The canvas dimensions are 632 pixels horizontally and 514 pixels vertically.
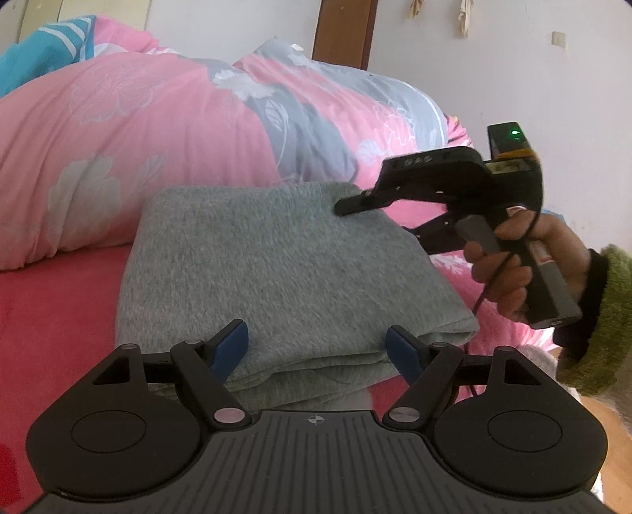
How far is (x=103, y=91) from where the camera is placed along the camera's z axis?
0.766 feet

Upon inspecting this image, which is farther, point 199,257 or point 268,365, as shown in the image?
point 199,257

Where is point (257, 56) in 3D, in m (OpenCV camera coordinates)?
(-0.154, -0.526, 0.620)

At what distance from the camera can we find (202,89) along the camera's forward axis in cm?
33.7

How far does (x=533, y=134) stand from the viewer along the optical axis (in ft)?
3.525

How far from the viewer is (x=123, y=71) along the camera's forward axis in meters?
0.263

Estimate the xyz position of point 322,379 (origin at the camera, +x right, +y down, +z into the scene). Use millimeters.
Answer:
(3, 61, 142)

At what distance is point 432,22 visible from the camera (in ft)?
4.441

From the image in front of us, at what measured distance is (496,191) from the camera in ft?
0.682

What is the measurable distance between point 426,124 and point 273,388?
2.171 ft

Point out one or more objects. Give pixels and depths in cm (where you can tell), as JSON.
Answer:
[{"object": "red bed cover", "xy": [51, 316]}, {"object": "grey knit garment", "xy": [276, 269], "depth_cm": 19.2}, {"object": "blue striped cloth", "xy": [47, 48]}, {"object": "green sleeve", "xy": [603, 317]}]

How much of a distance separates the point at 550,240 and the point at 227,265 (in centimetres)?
25.3

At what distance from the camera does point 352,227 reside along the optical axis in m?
0.247

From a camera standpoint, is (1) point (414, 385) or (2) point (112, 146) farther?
(2) point (112, 146)

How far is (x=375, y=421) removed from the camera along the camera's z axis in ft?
0.195

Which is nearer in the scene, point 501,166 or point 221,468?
point 221,468

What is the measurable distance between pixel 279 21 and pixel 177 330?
306.4 cm

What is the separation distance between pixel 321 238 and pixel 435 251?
0.420 ft
